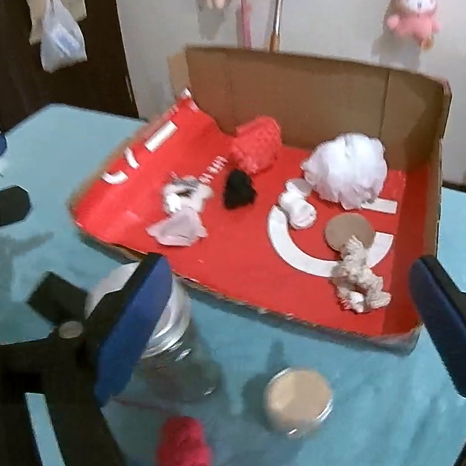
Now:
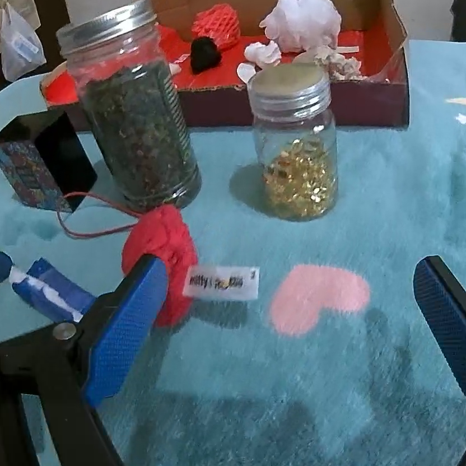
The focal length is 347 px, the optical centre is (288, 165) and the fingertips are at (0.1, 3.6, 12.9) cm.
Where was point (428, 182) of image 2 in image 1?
[399, 424]
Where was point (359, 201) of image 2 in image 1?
[340, 431]
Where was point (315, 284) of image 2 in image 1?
out of view
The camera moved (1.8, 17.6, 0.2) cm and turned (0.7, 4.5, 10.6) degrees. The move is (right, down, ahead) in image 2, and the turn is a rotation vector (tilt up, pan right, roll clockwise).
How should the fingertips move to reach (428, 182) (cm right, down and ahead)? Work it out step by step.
In image 1: (399, 424)
Lens distortion: too large to triangulate
Depth by eye ~ 20.5 cm
Right of the camera ~ 8.8 cm
Down from the camera ~ 1.1 cm
From the fingertips = (right, down, depth) - fingertips = (8.8, 1.1, 20.5) - (0.1, 3.6, 12.9) = (8.7, -2.5, 7.6) cm
Between the fingers? no
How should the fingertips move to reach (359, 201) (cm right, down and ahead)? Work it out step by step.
In image 1: (340, 431)
Lens distortion: too large to triangulate
Depth by eye ~ 20.0 cm
Right of the camera = (x - centre x) * depth / focal length = (359 - 288) * 20.0 / 347 = 4.1 cm
Down from the camera = (y - centre y) * depth / focal length = (201 - 165) * 20.0 / 347 = 2.1 cm
From the fingertips = (right, down, depth) - fingertips = (4.1, 2.1, 20.0) - (0.1, 3.6, 12.9) = (4.0, -1.5, 7.1) cm
Between the fingers? no
